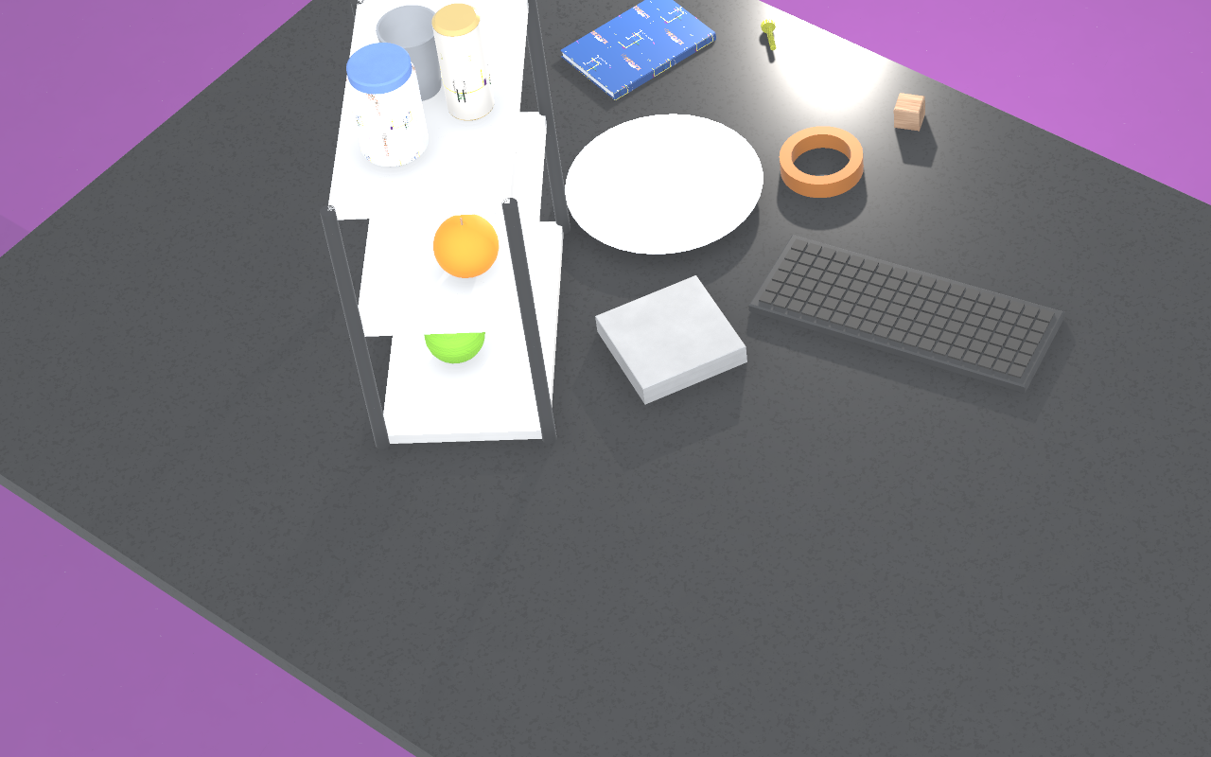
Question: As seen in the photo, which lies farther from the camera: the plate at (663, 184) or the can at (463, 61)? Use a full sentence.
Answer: Of the plate at (663, 184) and the can at (463, 61), the camera is farther from the plate.

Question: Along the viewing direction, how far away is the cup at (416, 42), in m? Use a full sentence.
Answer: The range from the camera to the cup at (416, 42) is 3.29 m.

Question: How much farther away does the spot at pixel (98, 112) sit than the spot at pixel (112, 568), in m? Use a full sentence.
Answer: The distance from the camera to the spot at pixel (98, 112) exceeds that to the spot at pixel (112, 568) by 0.66 m.

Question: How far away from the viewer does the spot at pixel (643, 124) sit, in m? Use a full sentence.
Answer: From the viewpoint of this photo, the spot at pixel (643, 124) is 3.78 m away.

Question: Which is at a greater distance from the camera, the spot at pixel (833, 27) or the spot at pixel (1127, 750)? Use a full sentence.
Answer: Comparing how far the spot at pixel (833, 27) and the spot at pixel (1127, 750) are from the camera, the farther is the spot at pixel (833, 27).

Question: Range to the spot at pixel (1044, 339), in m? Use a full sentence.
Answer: Measured from the camera, the spot at pixel (1044, 339) is 3.47 m away.

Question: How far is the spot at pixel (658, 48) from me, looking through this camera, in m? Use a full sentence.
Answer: Along the camera's viewing axis, the spot at pixel (658, 48) is 3.88 m out.

